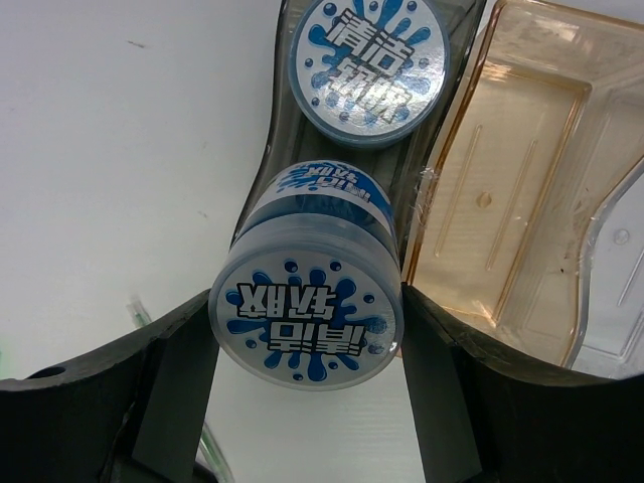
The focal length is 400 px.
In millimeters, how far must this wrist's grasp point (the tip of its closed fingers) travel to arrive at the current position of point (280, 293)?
39

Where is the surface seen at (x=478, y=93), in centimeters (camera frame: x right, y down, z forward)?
(8.5, -8.3, 21.6)

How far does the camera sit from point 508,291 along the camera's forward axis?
0.781 ft

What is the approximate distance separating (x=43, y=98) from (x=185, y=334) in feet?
0.720

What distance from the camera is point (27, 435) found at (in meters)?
0.053

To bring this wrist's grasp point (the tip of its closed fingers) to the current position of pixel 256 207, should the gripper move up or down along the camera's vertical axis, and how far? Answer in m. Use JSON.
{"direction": "up", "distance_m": 0.032}

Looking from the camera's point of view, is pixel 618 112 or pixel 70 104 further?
pixel 70 104

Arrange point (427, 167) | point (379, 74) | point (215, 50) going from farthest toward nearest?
point (215, 50) > point (427, 167) > point (379, 74)

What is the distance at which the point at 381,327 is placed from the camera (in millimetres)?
114

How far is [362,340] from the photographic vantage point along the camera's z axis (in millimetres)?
117

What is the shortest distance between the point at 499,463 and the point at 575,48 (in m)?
0.222

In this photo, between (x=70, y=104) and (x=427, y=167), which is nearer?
(x=427, y=167)

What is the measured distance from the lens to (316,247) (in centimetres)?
10.5

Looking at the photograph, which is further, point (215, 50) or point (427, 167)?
point (215, 50)

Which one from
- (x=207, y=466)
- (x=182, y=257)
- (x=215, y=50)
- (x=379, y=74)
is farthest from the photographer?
(x=207, y=466)

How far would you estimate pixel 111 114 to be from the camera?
237mm

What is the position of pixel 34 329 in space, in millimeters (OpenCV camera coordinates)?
(-200, 59, 272)

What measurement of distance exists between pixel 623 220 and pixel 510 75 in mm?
104

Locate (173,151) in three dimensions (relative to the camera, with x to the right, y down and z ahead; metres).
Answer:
(-0.091, -0.056, 0.239)

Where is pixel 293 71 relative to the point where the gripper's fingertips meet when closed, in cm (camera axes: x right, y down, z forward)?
(-0.7, -8.7, 0.6)

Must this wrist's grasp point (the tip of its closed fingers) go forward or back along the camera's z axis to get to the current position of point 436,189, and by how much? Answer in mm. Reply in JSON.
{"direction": "forward", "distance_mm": 73}

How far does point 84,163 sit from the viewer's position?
24.5 cm

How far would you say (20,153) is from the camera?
0.247 metres

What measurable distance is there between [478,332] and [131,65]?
23.7cm

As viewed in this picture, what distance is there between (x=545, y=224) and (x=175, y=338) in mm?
211

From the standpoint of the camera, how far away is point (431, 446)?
10.1 cm

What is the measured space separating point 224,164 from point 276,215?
0.439ft
